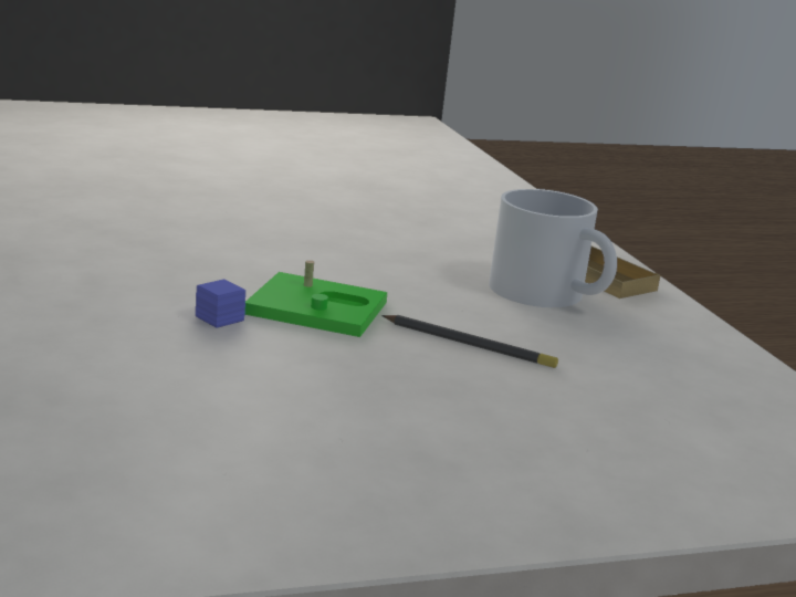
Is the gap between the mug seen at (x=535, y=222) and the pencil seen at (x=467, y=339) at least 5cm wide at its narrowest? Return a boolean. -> true
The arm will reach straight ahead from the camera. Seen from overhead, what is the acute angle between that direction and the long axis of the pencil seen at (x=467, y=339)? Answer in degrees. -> ~68 deg
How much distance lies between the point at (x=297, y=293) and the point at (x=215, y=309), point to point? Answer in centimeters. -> ~8cm
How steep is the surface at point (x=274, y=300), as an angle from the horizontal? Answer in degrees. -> ~0 deg
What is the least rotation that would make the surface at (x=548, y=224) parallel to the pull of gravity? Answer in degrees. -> ~0 deg
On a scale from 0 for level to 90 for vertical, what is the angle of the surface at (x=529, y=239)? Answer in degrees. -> ~90 deg
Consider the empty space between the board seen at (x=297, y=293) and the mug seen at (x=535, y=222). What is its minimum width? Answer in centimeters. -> ~10cm
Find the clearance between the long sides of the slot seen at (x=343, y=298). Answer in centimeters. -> ~2cm
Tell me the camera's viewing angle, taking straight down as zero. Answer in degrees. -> ~69 deg
